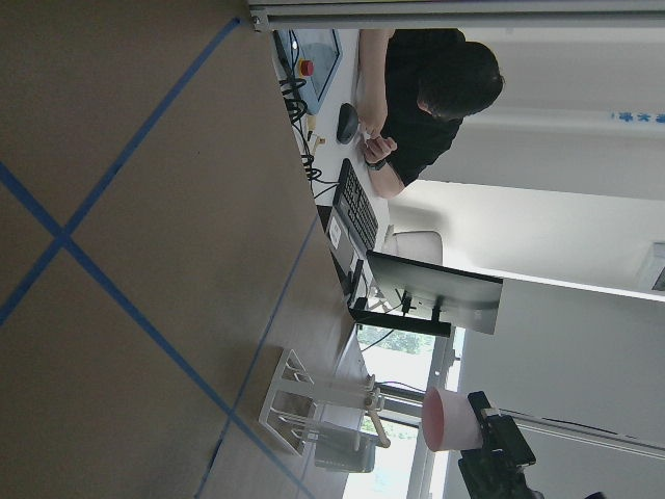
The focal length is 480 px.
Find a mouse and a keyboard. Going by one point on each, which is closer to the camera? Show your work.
Mouse: pixel (347, 124), depth ≈ 125.0 cm
Keyboard: pixel (351, 205), depth ≈ 138.8 cm
Depths: 125.0 < 138.8
Answer: mouse
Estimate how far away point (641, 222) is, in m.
2.278
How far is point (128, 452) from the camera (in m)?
0.500
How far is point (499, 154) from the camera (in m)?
2.436
